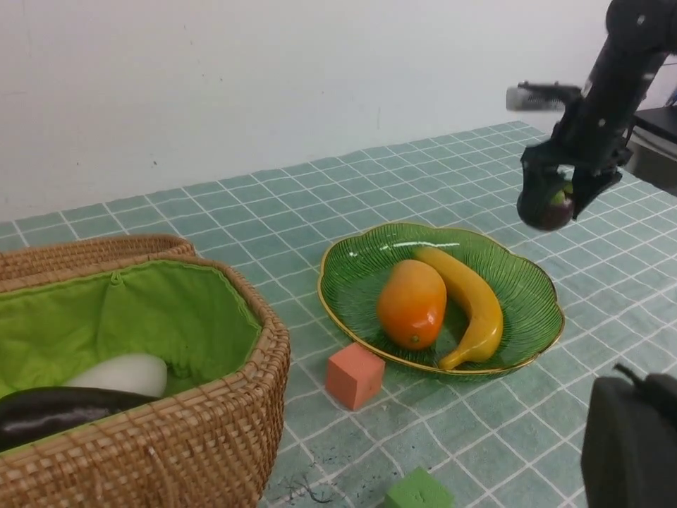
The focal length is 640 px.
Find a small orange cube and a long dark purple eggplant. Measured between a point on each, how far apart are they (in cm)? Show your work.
Small orange cube: at (355, 376), depth ≈ 53.8 cm
Long dark purple eggplant: at (34, 413), depth ≈ 37.4 cm
Offset across the image ≈ 17.9 cm
Depth offset = 53.8 - 37.4 = 16.4 cm
Straight-line distance = sqrt(offset across the image^2 + depth offset^2) = sqrt(17.9^2 + 16.4^2) = 24.3 cm
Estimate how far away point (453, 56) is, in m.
1.02
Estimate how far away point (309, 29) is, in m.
0.82
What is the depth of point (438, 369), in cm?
56.6
